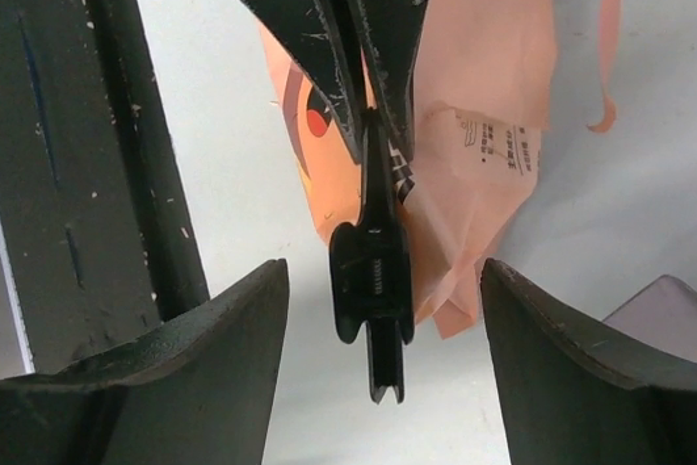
The salmon-pink bag at [507, 79] is where the black clip at [372, 290] has to end up. Which way does it move, left or right?
[A] right
[B] left
Answer: [A] right
Would a 20 centimetres advance of the gripper push its fingertips past the spot where they're even with the salmon-pink bag at [507, 79]?
[A] Yes
[B] No
Answer: [A] Yes
In screen terms, is the salmon-pink bag at [507, 79] up or down from the black clip at [372, 290]?
[A] down
[B] up
Answer: [B] up
